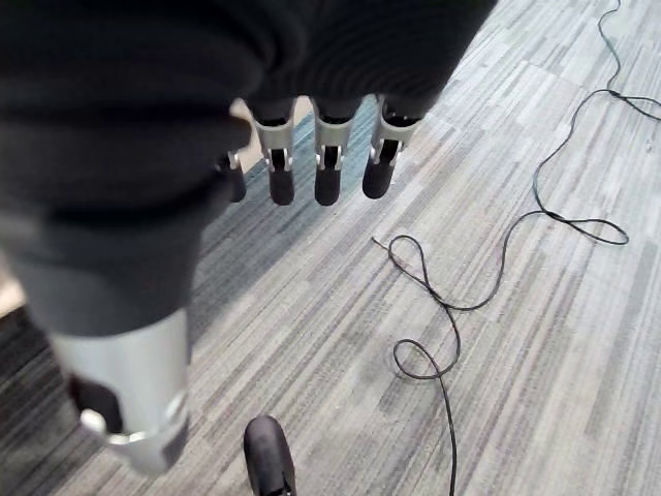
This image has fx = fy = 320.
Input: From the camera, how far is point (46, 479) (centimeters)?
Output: 49.5
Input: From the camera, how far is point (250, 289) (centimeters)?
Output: 65.6
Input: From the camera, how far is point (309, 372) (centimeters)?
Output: 59.4
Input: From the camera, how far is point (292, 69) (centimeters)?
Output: 7.0
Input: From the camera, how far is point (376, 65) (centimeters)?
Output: 7.4
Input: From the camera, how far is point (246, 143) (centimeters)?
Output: 7.8
